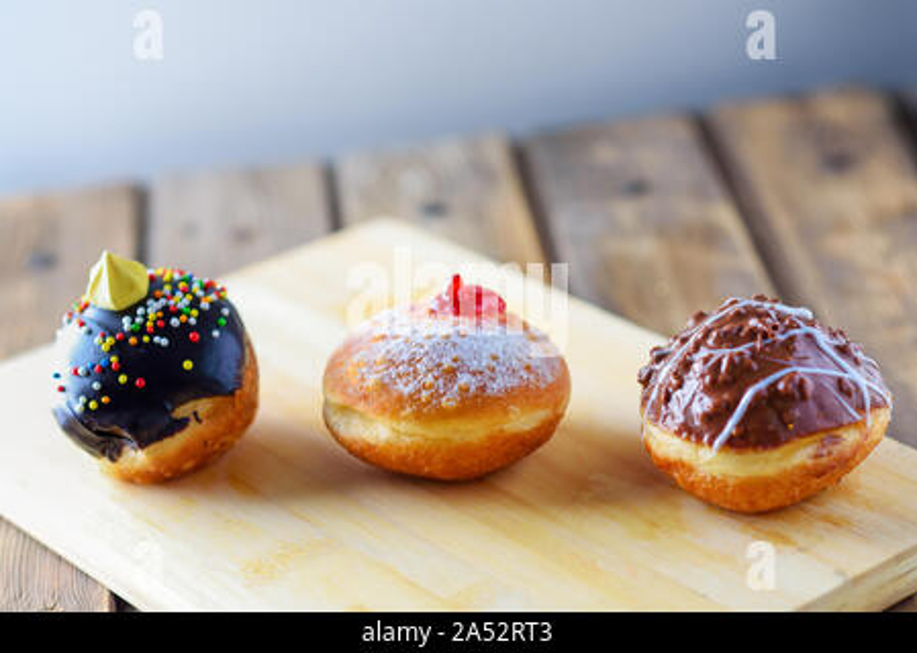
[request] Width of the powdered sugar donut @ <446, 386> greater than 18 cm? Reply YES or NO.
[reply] NO
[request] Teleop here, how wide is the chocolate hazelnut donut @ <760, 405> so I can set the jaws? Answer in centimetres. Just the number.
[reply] 7.9
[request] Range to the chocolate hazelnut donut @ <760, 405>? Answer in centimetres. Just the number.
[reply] 63.9
